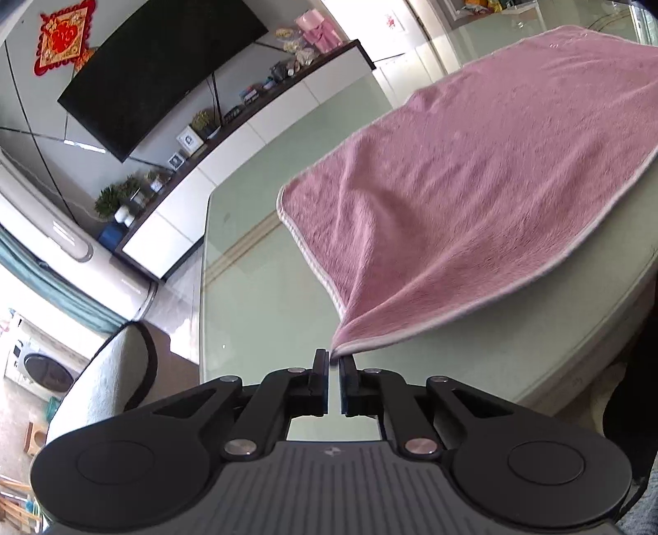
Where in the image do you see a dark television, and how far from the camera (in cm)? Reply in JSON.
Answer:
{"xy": [156, 69], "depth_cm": 122.6}

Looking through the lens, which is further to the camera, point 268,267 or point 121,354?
point 121,354

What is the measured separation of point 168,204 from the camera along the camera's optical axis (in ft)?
5.188

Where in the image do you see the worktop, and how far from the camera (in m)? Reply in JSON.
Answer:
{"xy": [255, 288], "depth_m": 0.358}

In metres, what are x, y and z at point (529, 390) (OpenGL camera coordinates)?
(0.118, -0.064, -0.150)

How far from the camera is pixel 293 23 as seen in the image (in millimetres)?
1370

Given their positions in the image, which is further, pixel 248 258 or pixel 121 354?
pixel 121 354

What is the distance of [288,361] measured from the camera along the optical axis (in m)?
0.267

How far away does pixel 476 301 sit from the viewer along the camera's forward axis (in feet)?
0.537

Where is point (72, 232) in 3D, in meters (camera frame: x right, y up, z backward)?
(-1.691, 0.326, -1.453)

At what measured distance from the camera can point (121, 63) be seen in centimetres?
110.0

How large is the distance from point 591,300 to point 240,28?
1.945m

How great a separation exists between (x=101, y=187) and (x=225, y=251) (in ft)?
6.225

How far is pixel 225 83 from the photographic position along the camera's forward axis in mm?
1520

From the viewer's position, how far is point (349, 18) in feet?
6.615

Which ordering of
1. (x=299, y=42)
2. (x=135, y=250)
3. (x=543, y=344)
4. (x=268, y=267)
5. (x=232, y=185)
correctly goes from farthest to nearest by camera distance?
(x=135, y=250)
(x=299, y=42)
(x=232, y=185)
(x=268, y=267)
(x=543, y=344)

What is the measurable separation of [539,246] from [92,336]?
94.80 inches

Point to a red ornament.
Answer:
(66, 35)

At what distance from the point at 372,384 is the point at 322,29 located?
195.3 centimetres

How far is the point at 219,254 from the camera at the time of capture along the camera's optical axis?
18.56 inches
